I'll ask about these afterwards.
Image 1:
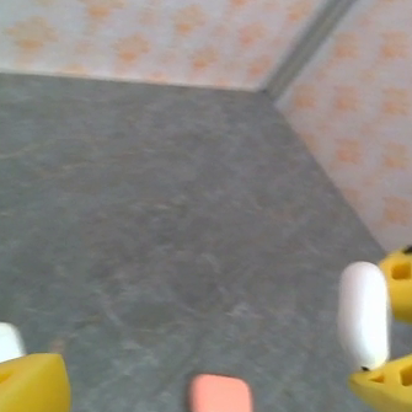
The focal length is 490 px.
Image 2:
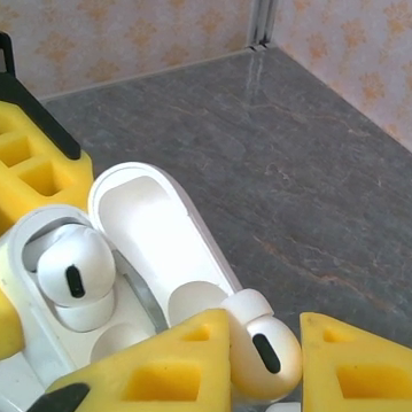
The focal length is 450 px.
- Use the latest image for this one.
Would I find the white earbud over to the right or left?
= left
